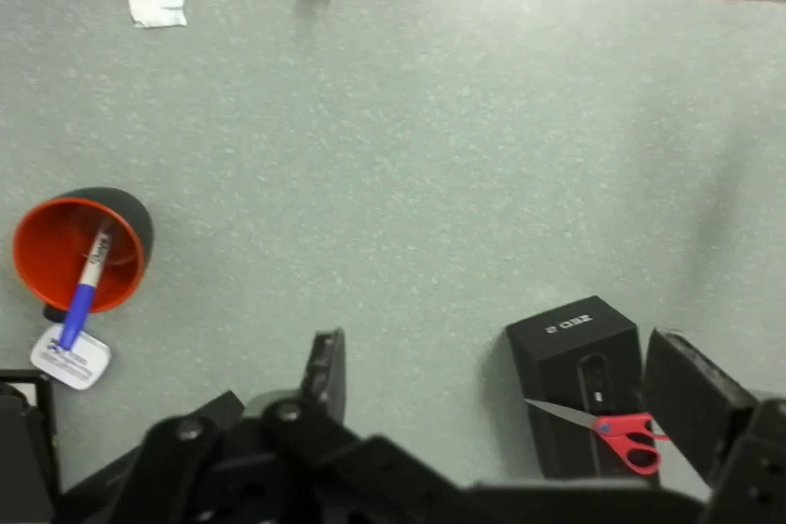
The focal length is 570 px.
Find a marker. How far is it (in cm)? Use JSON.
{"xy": [81, 301], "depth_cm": 42.3}
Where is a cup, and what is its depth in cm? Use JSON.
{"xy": [57, 227], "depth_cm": 46.3}
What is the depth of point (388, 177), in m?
0.516
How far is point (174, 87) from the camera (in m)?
0.466
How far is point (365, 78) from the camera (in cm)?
48.5
